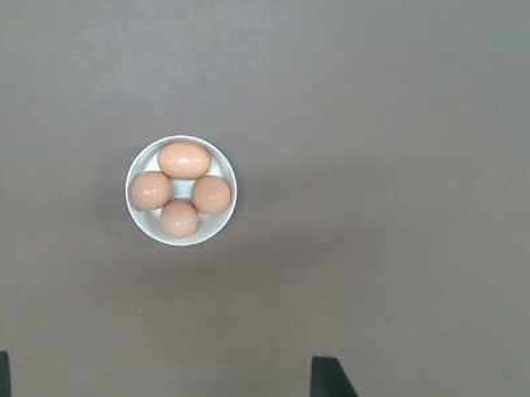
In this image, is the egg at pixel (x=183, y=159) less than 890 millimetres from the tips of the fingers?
Yep
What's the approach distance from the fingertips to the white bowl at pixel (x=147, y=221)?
About 396 millimetres
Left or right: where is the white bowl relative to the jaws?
Left
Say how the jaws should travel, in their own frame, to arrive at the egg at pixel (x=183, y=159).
2 millimetres to the left / 38 millimetres up / 389 millimetres forward
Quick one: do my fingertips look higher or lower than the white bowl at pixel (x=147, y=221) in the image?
Lower
